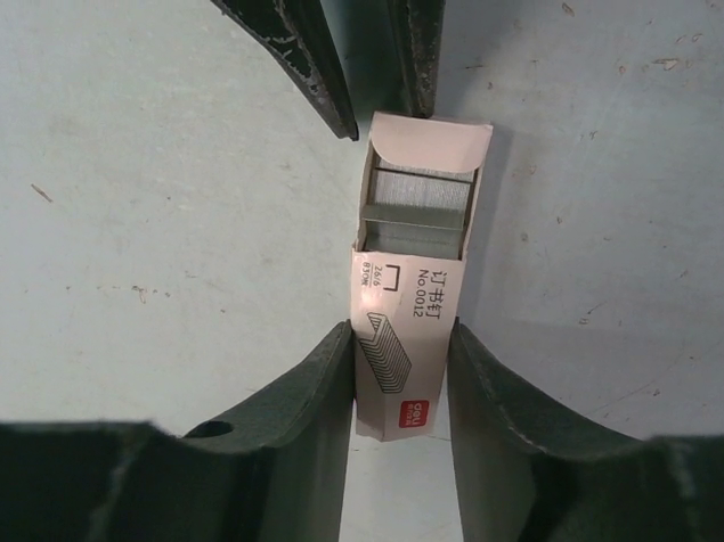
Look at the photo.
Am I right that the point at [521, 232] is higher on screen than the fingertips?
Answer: Yes.
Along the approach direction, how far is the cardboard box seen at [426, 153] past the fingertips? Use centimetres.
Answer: 1.8 cm.
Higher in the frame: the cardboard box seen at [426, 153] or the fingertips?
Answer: The cardboard box seen at [426, 153].
